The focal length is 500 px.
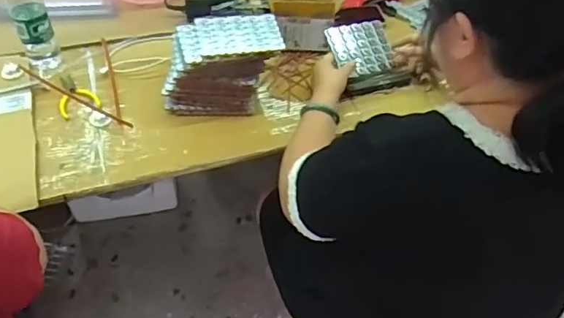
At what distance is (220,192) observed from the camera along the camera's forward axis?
1.847m

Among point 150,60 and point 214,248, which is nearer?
point 150,60

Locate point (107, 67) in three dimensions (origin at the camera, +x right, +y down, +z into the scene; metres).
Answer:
(-0.364, -0.190, 1.037)

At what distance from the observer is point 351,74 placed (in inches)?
40.23

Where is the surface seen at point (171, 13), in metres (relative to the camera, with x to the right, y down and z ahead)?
(-0.253, -0.333, 1.142)

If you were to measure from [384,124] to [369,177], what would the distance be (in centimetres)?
7.6

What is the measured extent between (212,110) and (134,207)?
33.28 inches

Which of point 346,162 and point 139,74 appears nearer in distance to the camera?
point 346,162

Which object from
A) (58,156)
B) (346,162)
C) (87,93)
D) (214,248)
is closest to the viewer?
(346,162)

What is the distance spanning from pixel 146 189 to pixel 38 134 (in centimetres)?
79.5

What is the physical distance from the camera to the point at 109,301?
1.571 metres

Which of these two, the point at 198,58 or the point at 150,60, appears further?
the point at 150,60

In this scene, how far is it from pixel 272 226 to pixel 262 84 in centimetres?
31.8

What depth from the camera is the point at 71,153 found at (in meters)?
0.884

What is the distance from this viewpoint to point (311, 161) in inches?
28.11

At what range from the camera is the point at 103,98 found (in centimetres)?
100.4

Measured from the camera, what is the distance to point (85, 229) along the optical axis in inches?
68.24

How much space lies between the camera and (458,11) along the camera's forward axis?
1.779 ft

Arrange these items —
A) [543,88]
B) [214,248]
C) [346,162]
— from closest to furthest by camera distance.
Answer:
[543,88], [346,162], [214,248]

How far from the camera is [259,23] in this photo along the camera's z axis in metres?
0.954

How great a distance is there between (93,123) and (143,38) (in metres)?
0.263

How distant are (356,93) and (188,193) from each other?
3.351 ft

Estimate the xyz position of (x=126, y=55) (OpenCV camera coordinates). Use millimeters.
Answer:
(-331, -221, 1062)
